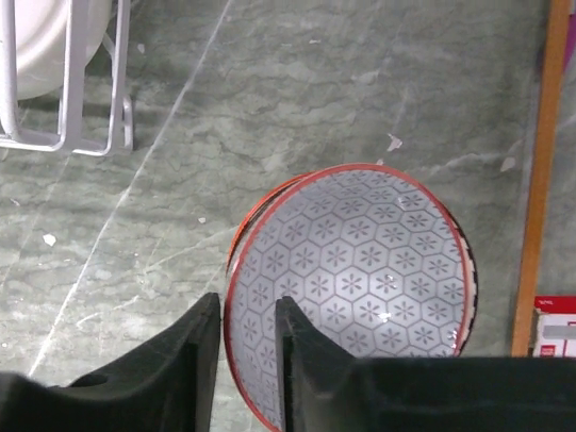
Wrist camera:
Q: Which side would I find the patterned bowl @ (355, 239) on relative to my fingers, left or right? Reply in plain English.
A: With the gripper as reference, the patterned bowl @ (355, 239) sits to the right.
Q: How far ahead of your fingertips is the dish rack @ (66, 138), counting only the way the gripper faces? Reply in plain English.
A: Depth-wise, along the approach, the dish rack lies in front of the fingers by 1.9 inches.
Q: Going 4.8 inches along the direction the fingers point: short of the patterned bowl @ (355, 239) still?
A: No.
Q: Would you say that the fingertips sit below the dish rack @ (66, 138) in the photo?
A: Yes.
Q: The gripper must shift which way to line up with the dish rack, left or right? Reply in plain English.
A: In this image, the dish rack sits on the gripper's left.
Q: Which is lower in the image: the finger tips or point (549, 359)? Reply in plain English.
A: Point (549, 359) is lower in the image.
